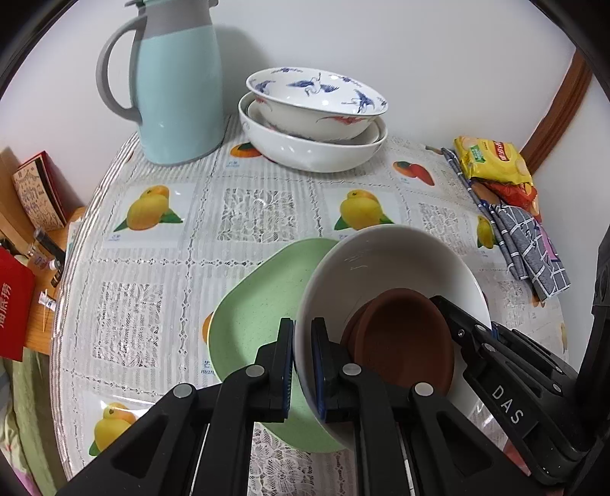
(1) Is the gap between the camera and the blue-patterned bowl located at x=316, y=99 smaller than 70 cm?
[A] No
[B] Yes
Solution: B
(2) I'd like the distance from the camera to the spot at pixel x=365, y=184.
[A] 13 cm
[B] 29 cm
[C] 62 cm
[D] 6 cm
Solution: B
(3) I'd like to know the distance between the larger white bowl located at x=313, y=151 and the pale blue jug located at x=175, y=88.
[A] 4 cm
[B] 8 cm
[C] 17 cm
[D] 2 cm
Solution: C
